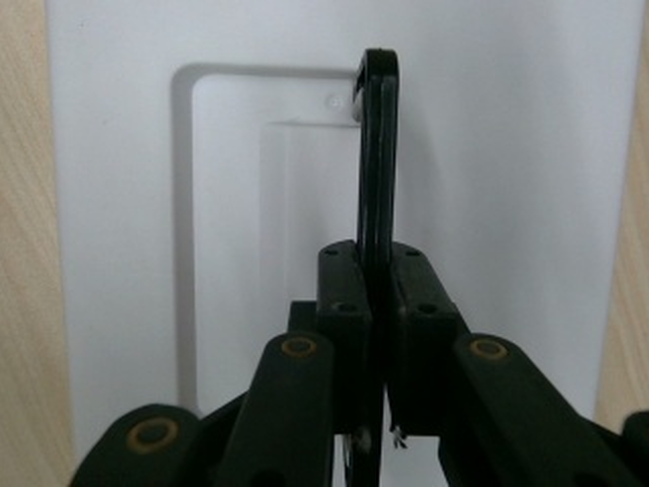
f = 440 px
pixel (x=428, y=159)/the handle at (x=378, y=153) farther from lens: Pixel (x=428, y=159)
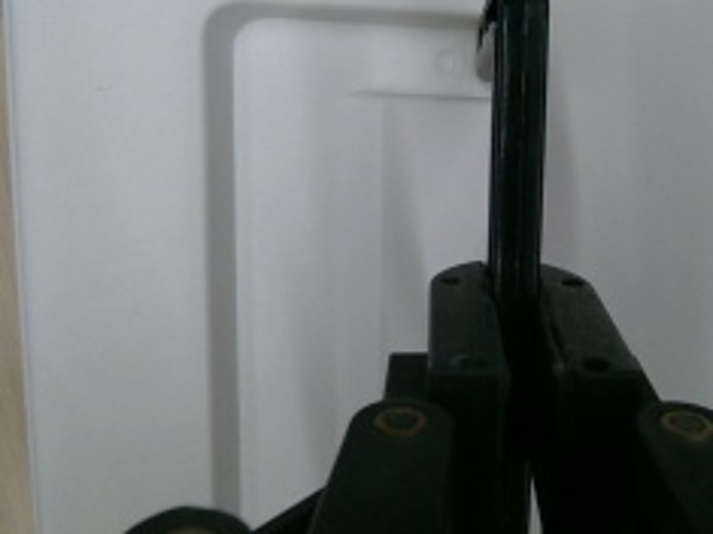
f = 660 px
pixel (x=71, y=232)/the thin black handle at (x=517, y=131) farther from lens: Pixel (x=71, y=232)
